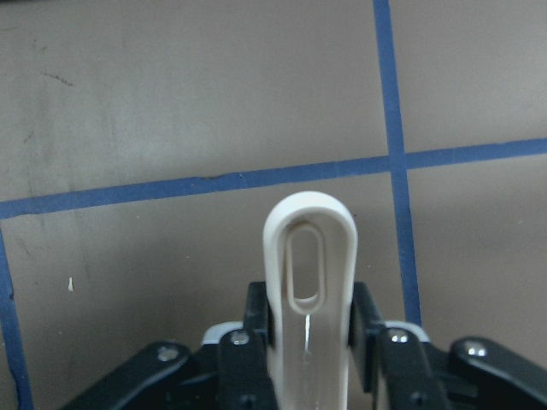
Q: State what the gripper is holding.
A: A white, rounded object with an elongated slot
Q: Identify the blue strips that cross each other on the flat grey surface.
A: Blue tape lines
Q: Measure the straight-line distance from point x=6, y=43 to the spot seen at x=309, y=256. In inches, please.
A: 8.2
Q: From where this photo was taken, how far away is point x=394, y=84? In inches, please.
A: 9.3
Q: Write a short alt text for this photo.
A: Gripper holding a white object above a taped grey surface
